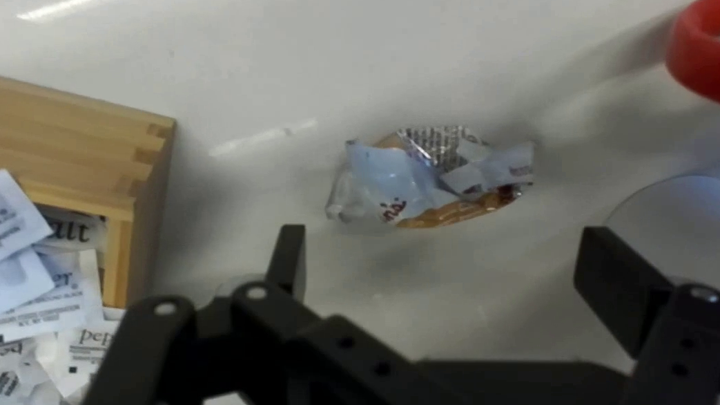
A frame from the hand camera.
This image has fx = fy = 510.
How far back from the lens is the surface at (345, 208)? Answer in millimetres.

approx. 240 millimetres

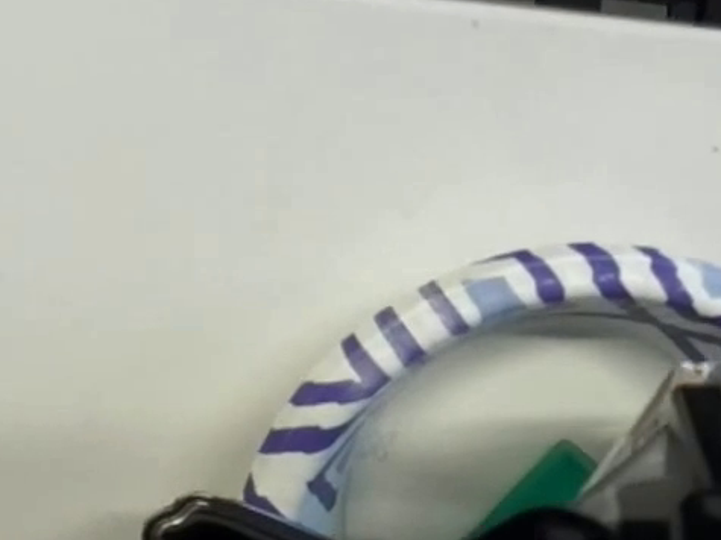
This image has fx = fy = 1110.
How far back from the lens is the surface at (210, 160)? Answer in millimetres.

approx. 252 millimetres

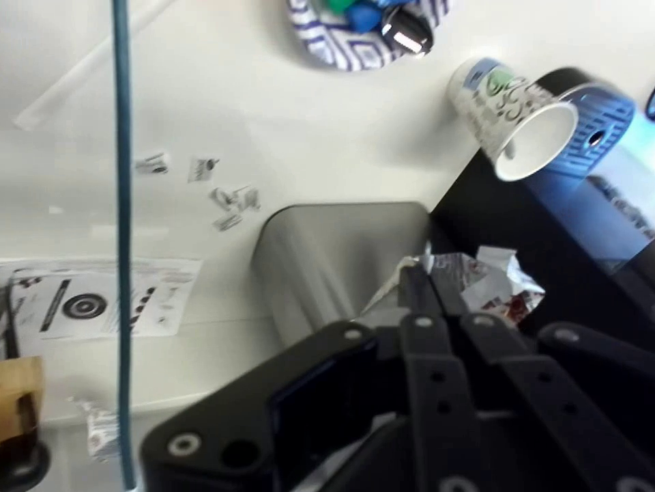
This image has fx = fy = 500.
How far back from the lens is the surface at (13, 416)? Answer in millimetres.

approx. 402 millimetres

